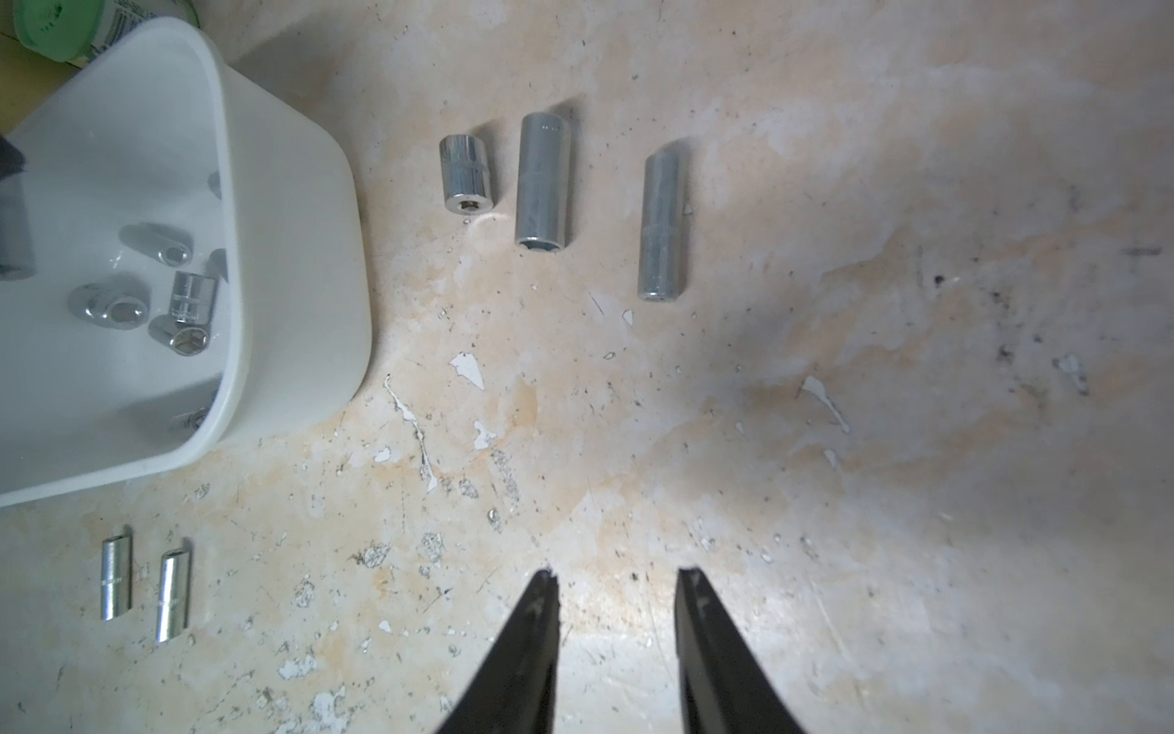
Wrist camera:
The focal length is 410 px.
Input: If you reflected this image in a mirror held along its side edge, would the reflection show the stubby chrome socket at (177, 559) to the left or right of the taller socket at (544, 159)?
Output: right
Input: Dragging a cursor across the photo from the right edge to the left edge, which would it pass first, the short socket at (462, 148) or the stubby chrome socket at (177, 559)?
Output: the short socket
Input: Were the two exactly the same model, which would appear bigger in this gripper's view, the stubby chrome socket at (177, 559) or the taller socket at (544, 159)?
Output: the taller socket
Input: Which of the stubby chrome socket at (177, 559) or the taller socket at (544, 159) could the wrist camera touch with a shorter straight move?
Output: the taller socket
